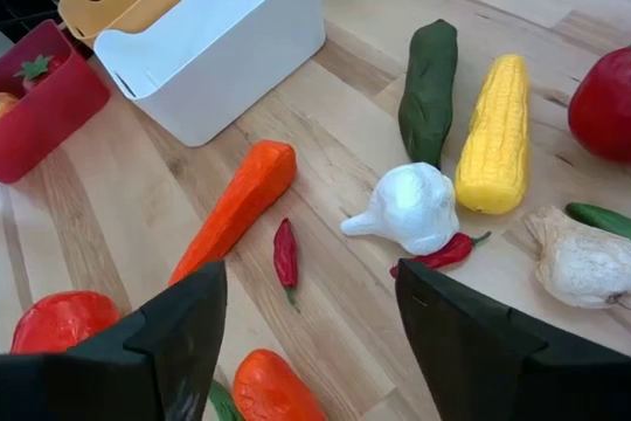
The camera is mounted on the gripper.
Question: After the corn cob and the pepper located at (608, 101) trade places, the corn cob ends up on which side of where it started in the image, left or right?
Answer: right

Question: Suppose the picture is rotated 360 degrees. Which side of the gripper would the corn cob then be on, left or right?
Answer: right

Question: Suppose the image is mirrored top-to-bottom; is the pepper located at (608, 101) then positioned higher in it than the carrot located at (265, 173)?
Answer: no

